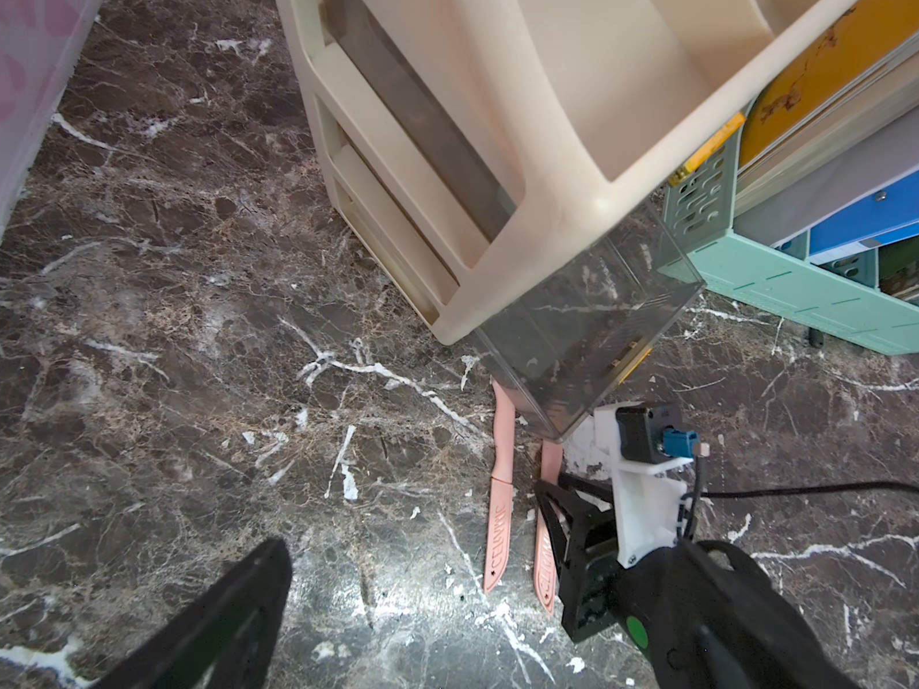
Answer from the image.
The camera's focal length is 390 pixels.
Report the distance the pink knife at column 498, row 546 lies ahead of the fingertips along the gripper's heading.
Around 0.158 metres
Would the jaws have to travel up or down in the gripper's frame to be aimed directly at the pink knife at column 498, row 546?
Down
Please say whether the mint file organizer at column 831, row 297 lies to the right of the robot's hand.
Yep
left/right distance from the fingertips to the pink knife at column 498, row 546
0.019 metres to the right
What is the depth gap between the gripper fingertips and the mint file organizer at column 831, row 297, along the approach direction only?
Around 0.282 metres
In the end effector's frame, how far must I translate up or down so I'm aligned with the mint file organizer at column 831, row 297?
0.041 metres down
